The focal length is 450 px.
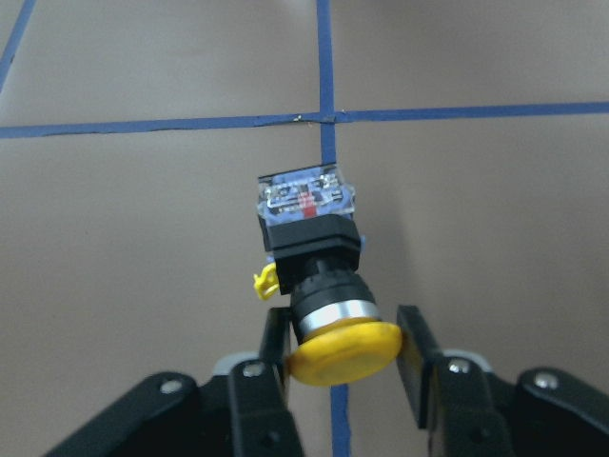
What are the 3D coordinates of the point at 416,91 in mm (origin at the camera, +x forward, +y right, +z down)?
(314, 73, -95)

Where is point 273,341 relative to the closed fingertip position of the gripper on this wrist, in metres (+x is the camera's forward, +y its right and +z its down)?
(-0.029, -0.023, -0.005)

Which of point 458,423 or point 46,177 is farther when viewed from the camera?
point 46,177

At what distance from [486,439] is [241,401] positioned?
5.1cm

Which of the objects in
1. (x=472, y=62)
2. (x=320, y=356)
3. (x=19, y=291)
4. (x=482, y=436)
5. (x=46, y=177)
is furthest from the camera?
(x=472, y=62)

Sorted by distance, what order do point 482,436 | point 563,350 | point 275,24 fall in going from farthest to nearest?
point 275,24
point 563,350
point 482,436

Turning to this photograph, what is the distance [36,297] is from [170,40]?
0.686 feet

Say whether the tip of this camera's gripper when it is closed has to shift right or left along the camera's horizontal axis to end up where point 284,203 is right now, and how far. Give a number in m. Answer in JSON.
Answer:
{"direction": "left", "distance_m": 0.022}

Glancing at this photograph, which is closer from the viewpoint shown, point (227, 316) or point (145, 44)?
point (227, 316)

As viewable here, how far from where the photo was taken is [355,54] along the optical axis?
331 millimetres

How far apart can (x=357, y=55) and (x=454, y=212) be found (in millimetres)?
143

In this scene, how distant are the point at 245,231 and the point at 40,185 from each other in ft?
0.460

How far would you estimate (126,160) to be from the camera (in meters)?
0.295

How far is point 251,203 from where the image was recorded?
10.97 inches

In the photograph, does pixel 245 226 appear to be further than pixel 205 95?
No

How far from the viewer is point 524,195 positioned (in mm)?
276

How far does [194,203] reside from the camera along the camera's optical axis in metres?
0.280

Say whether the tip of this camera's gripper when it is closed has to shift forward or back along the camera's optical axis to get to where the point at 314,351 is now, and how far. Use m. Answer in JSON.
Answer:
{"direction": "back", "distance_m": 0.028}

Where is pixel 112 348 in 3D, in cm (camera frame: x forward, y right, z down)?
(24.2, -10.9, 6.6)

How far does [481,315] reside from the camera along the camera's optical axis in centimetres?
24.5

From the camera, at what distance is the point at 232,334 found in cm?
24.4

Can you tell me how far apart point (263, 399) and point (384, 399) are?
14.5 cm

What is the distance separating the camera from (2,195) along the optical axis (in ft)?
0.936

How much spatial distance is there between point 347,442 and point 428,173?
165 millimetres

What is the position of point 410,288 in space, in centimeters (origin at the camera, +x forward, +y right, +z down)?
(25.2, 5.6, 3.5)

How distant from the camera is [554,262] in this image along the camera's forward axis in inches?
10.12

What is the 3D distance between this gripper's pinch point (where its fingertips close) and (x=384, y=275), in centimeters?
10.2
